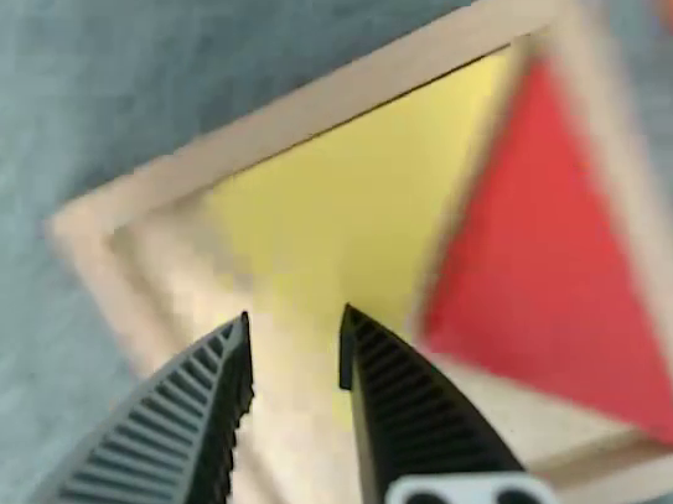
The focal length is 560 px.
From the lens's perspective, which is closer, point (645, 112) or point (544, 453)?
point (645, 112)

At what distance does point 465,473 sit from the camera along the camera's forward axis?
8.3 cm

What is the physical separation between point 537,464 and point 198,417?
0.090 metres

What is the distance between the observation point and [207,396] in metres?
0.097

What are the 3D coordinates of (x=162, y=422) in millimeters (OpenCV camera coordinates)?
(-28, 28, 91)

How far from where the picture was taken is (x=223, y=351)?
0.354ft

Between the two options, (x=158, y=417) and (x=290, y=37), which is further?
(x=290, y=37)

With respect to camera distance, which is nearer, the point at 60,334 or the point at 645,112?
the point at 645,112

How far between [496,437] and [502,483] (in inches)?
0.52

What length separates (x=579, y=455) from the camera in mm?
142

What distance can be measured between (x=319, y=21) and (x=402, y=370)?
0.073 meters

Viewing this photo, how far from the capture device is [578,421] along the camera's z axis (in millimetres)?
140

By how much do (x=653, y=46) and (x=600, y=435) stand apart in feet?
0.291

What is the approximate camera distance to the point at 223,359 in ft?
0.344

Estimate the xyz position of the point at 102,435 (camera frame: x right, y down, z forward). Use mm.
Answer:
(-37, 29, 88)

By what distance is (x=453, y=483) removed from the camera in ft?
0.246

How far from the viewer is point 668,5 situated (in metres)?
0.105
